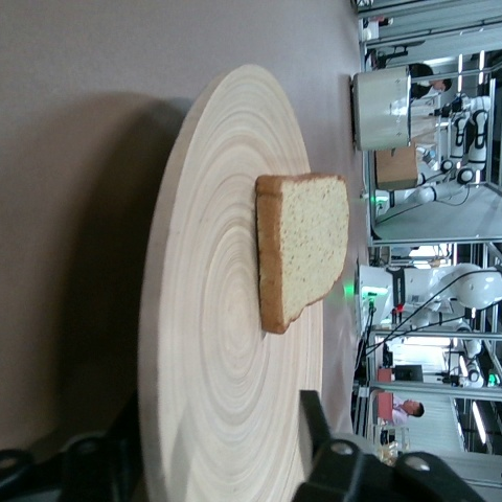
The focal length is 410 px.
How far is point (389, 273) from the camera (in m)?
1.302
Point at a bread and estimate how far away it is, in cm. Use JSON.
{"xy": [302, 209], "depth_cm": 30.6}
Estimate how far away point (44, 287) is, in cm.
13.1
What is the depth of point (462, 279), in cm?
118.4
